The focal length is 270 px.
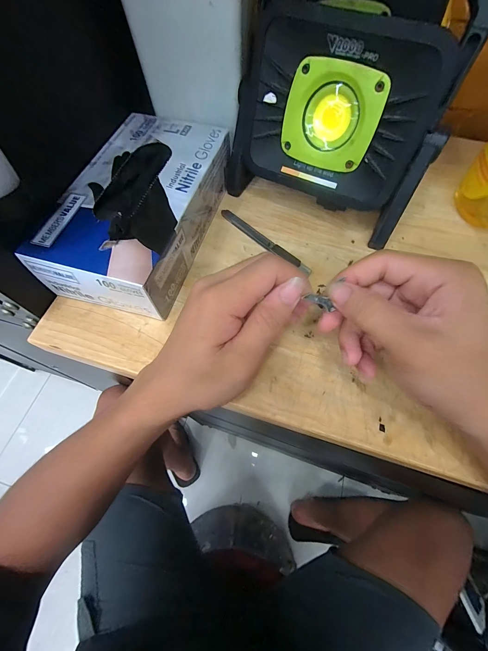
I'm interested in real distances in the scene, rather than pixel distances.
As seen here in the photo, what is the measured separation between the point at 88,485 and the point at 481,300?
30.8cm

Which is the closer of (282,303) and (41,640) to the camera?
(282,303)

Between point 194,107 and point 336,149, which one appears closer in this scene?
point 336,149

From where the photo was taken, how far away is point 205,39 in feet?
0.823

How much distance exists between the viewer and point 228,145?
1.006ft

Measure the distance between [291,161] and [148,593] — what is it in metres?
0.639

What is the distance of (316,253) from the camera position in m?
0.301

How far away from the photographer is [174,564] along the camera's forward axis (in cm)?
45.4

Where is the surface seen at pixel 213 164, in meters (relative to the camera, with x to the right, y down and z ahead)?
(-0.032, -0.171, 0.284)

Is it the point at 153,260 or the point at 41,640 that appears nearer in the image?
the point at 153,260

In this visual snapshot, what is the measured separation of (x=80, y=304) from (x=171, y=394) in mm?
161

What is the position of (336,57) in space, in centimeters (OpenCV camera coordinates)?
(7.6, -22.1, 22.1)

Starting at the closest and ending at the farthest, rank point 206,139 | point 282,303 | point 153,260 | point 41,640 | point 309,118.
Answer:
point 282,303, point 153,260, point 309,118, point 206,139, point 41,640

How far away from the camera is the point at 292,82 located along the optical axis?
0.796 feet

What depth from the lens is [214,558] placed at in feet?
1.567

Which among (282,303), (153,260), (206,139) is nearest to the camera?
(282,303)

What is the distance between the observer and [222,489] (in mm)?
926

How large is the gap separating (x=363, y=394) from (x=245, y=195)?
0.271 m

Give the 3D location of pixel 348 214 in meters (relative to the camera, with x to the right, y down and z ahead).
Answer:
(0.127, -0.135, 0.326)

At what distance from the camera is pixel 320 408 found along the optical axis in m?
0.228

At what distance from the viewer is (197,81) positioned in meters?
0.282

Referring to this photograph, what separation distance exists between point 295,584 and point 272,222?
0.595m

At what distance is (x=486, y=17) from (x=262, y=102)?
0.546 feet
